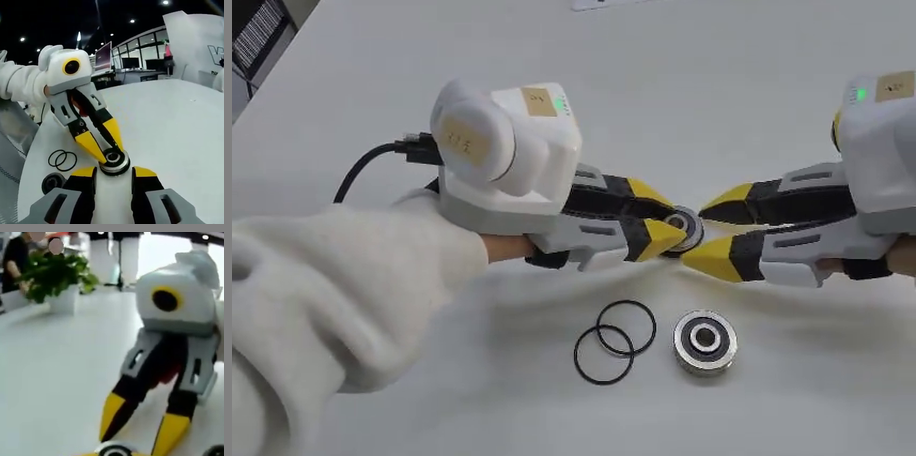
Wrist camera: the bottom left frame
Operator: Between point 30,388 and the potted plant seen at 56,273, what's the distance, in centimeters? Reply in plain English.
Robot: Roughly 52.7 centimeters.
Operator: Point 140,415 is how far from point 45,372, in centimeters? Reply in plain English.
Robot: About 17.1 centimeters.
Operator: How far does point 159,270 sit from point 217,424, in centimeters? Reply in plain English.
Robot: 17.7 centimeters
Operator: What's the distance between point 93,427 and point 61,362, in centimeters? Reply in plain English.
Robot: Looks like 16.3 centimeters.
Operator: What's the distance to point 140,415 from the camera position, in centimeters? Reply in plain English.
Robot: Approximately 17.3 centimeters.
